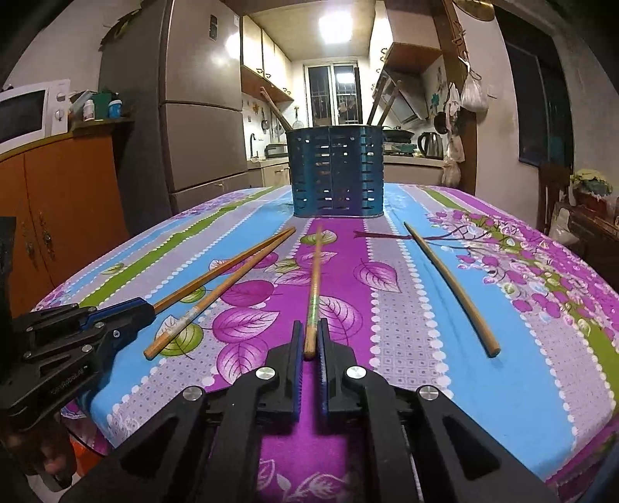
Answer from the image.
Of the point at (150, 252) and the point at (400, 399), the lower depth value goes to the point at (400, 399).
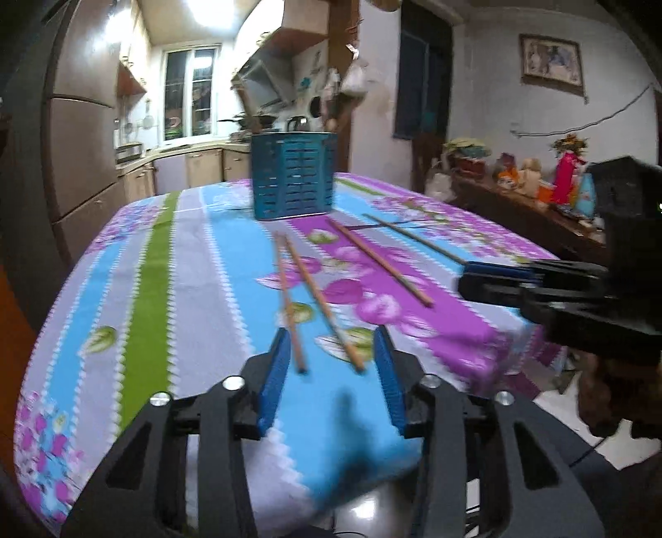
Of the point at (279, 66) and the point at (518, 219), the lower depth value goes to the point at (518, 219).
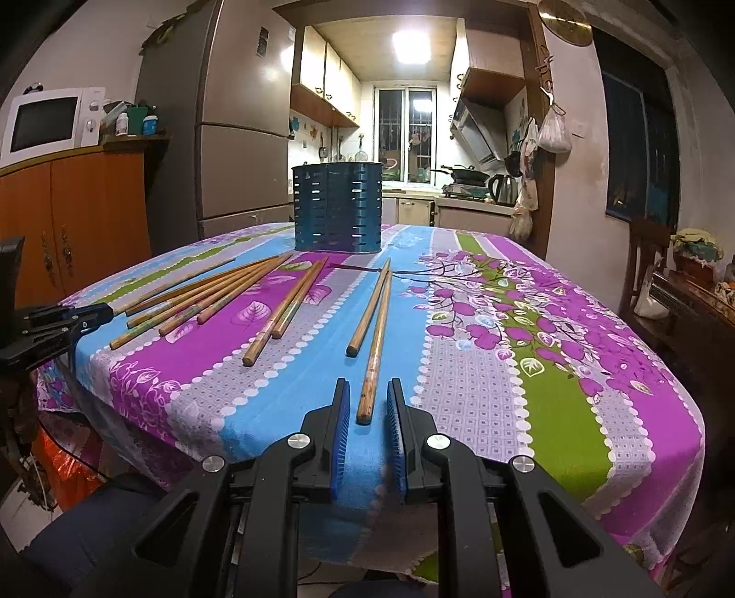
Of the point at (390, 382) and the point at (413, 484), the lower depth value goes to the point at (413, 484).
